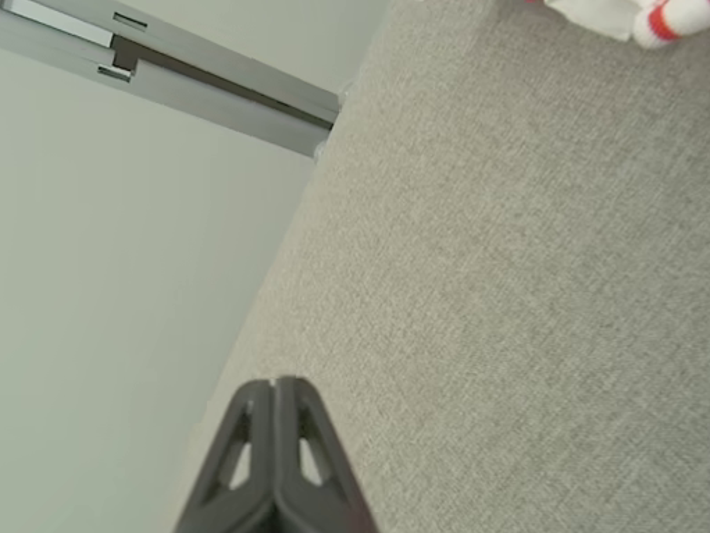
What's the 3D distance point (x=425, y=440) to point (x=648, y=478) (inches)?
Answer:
3 inches.
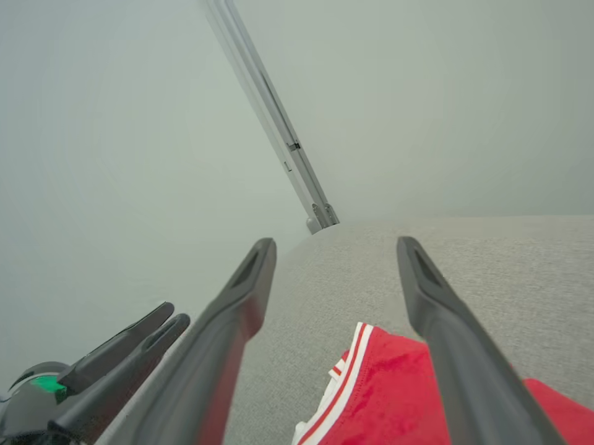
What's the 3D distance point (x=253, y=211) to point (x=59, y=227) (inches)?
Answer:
19 inches.
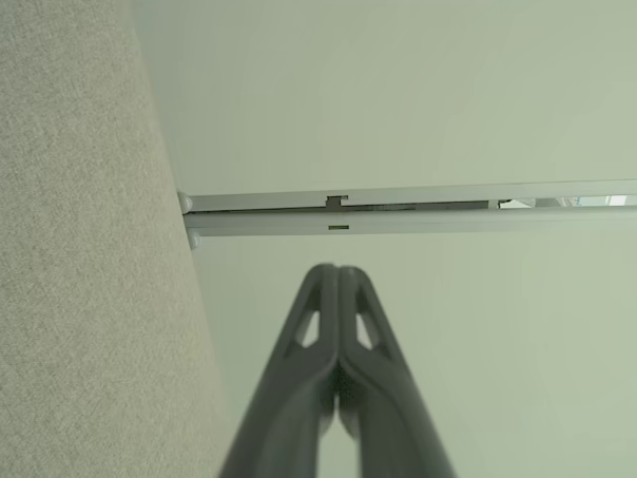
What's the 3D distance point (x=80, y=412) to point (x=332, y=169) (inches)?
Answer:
24 inches.
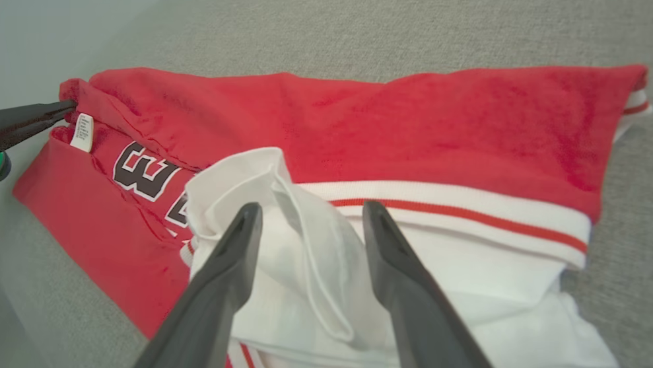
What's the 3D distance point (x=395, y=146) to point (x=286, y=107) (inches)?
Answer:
3 inches.
